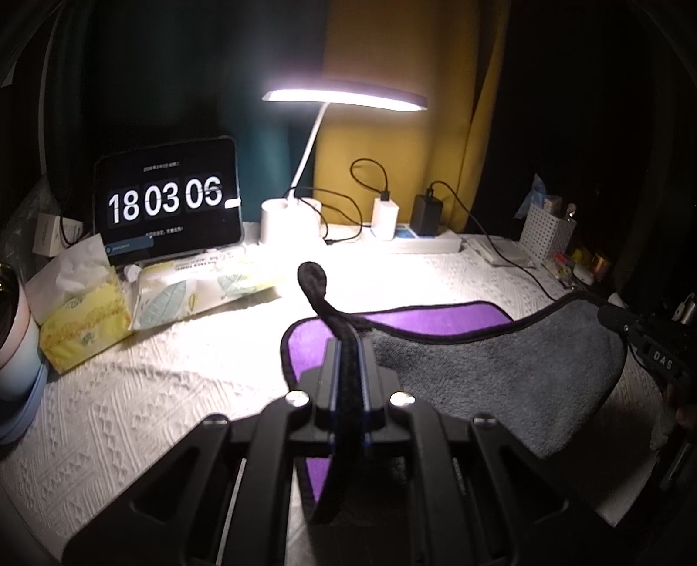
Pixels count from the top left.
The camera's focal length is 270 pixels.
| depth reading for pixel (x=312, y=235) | 404 mm. |
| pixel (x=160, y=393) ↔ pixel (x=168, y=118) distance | 410 mm. |
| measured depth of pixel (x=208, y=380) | 205 mm. |
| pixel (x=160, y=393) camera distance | 182 mm. |
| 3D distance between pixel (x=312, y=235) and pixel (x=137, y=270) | 277 mm. |
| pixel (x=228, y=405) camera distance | 192 mm. |
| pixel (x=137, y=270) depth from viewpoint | 297 mm. |
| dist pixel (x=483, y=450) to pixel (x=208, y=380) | 225 mm. |
